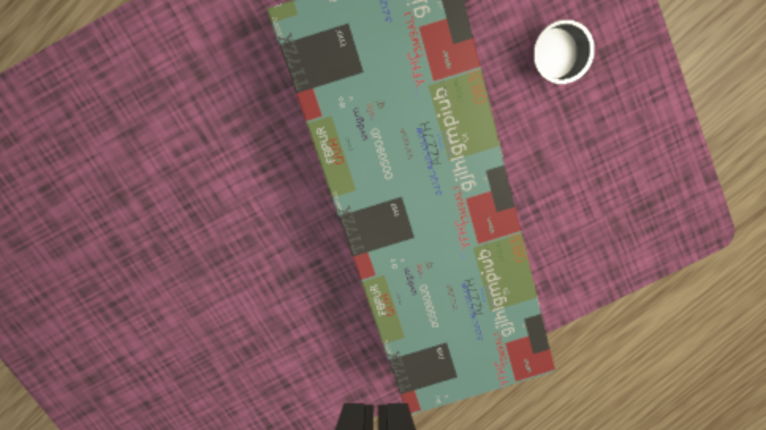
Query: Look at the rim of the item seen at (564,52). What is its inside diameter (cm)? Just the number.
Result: 3.0
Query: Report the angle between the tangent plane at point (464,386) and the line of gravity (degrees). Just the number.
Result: 90
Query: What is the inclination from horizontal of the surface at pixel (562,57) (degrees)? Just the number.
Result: 0
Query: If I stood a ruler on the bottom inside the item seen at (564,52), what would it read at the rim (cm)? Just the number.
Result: 1.4
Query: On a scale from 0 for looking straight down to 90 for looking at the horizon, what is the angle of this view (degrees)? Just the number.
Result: 16
